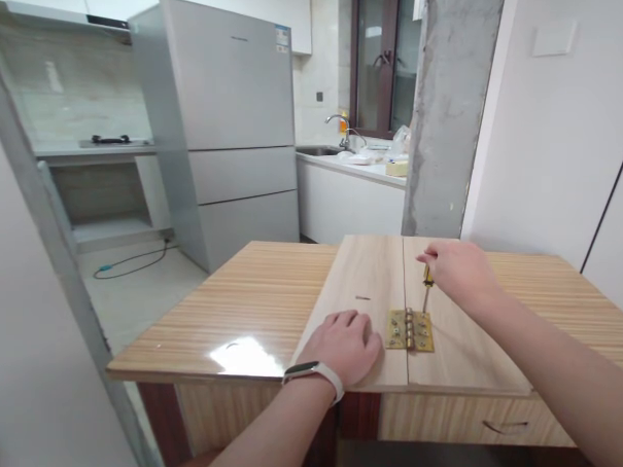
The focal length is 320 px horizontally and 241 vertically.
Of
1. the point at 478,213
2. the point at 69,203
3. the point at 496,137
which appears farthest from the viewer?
the point at 69,203

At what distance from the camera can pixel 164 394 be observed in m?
0.648

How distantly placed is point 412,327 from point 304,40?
106.82 inches

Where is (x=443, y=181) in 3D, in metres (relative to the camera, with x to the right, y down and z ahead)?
(0.423, -0.218, 0.962)

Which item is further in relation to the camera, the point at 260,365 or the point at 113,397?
the point at 113,397

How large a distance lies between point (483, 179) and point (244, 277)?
29.96 inches

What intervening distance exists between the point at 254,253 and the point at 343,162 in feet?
3.086

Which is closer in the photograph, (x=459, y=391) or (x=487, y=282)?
(x=487, y=282)

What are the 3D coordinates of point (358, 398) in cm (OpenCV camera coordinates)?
(7.9, 32.9, 54.1)

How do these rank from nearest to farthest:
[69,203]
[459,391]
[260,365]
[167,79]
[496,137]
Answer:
[459,391] → [260,365] → [496,137] → [167,79] → [69,203]

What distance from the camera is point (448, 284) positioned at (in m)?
0.377

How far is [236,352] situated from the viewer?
0.590 m

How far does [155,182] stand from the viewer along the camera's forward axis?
2.303 meters

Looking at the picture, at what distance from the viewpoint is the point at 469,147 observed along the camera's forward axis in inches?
32.99

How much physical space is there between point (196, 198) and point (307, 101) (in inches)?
58.04

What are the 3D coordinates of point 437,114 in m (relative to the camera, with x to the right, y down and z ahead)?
(0.379, -0.485, 0.880)

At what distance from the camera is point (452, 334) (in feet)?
1.757

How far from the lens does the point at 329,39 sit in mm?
2077

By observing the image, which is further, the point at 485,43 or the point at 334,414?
the point at 485,43

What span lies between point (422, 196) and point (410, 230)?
0.205 meters

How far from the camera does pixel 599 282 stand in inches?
29.99

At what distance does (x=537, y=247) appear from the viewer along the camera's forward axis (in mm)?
846

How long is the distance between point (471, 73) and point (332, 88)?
184.5cm
